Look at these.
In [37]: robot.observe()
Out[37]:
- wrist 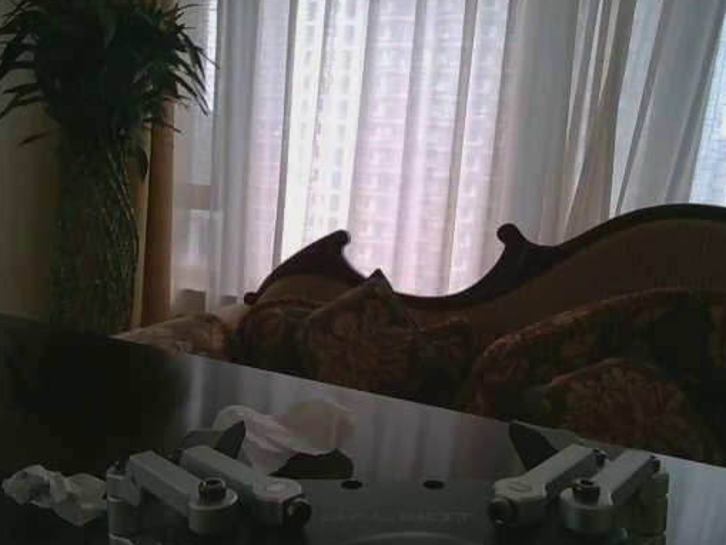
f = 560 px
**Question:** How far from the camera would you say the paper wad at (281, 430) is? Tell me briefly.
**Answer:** Estimated at 42 cm.

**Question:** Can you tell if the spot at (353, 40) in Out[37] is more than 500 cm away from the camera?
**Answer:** No

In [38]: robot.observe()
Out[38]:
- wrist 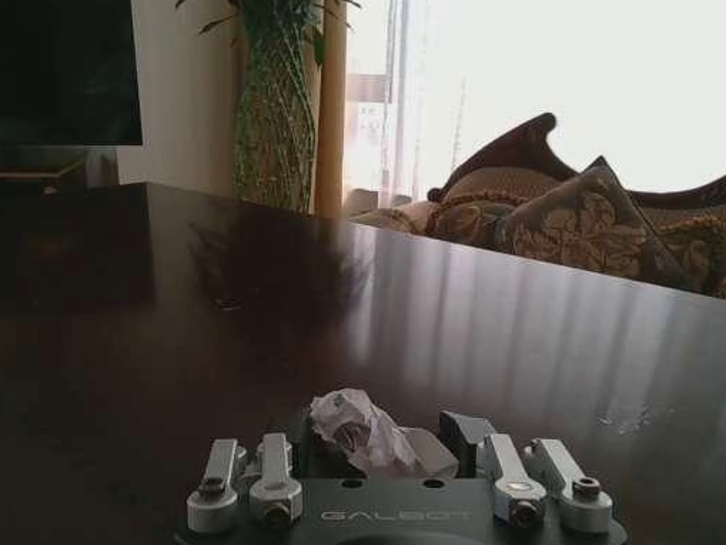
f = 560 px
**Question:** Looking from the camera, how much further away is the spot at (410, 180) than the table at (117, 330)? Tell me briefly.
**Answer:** About 229 cm further away.

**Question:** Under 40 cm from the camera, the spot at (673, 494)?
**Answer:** Yes

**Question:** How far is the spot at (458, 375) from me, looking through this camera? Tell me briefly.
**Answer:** It's about 27 cm away.

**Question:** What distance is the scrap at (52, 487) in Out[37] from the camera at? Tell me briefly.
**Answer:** Approximately 32 cm.

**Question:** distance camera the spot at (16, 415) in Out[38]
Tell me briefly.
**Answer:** Somewhere near 23 cm.

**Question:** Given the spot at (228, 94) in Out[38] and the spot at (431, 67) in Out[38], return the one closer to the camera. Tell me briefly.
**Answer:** The spot at (431, 67) in Out[38], by the look of it.

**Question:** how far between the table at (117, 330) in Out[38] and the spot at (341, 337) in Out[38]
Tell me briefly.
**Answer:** Close to 12 cm.

